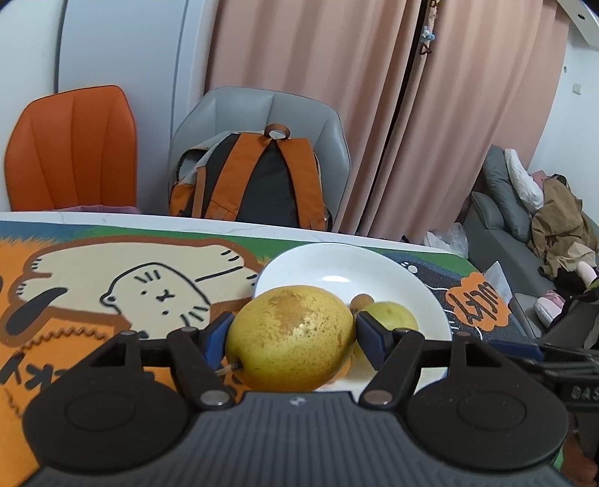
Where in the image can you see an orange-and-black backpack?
(258, 184)

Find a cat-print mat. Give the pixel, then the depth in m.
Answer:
(150, 292), 0.264 m

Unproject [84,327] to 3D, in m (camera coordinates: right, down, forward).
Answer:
(-0.204, 0.075, 0.203)

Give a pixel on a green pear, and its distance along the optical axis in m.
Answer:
[394, 314], 0.222 m

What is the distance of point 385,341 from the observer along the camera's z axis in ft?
0.33

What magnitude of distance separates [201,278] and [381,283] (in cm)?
20.9

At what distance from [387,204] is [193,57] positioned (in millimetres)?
1340

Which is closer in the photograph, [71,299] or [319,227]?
[71,299]

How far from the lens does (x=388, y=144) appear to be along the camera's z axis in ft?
4.68

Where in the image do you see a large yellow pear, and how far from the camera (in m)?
(292, 336), 0.108 m

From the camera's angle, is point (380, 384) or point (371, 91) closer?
point (380, 384)

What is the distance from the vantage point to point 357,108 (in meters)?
1.29

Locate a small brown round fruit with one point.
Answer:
[361, 301]

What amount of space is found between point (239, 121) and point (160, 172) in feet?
1.27

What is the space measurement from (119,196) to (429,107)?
1532mm

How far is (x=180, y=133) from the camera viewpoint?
622 millimetres

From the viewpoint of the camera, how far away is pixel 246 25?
3.147 feet

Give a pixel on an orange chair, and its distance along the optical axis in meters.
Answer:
[71,150], 0.621 meters

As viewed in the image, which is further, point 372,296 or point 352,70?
point 352,70

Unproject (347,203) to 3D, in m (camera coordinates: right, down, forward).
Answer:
(0.298, -0.268, 1.611)

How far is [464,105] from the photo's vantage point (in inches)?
50.76

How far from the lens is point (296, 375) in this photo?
0.10 meters

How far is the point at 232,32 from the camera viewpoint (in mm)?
967
